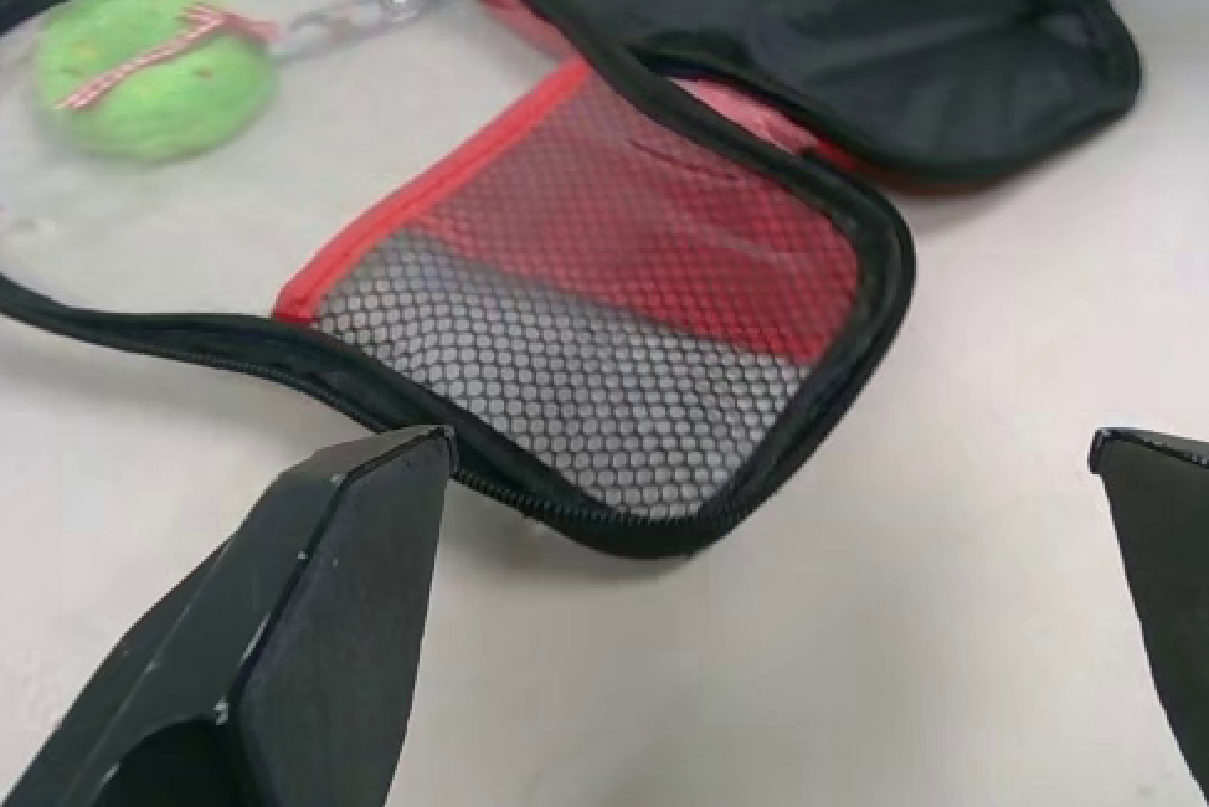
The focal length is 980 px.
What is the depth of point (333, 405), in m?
0.18
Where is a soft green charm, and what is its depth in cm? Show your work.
Location: (147, 73)
Endpoints: (38, 73), (274, 73)
Span in the image = 274 - 38 = 236 px
Physical span ≈ 6.3 cm
Distance from the camera = focal length × physical span / span in the image = 980 × 6.3 / 236 = 26.2 cm
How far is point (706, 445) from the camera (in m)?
0.19
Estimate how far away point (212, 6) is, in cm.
28.0
